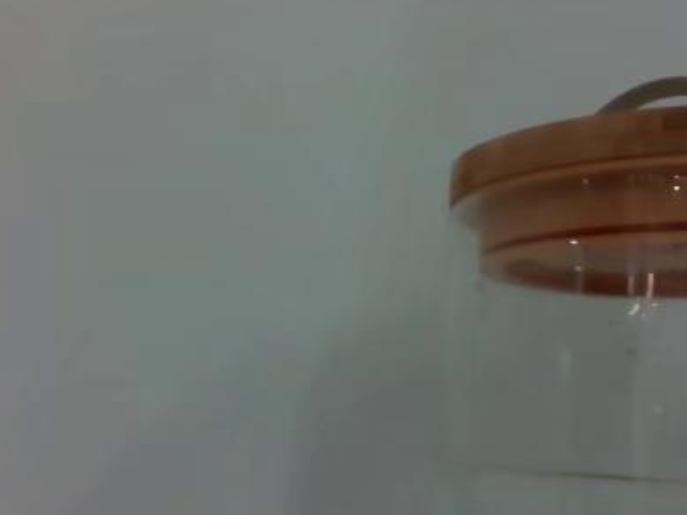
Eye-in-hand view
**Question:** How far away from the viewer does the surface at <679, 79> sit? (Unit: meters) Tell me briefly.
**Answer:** Approximately 0.443 meters.

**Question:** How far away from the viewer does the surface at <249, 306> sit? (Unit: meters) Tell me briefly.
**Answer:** Approximately 0.419 meters.

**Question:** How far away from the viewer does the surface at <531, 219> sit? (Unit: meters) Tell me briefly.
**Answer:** Approximately 0.317 meters.

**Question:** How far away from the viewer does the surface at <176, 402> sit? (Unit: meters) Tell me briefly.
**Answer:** Approximately 0.410 meters.

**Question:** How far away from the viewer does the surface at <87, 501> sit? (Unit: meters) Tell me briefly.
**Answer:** Approximately 0.401 meters.

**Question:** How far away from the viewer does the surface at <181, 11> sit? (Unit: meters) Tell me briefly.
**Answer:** Approximately 0.441 meters.

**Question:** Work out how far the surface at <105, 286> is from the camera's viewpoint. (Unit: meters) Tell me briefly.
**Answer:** I'd say 0.417 meters.

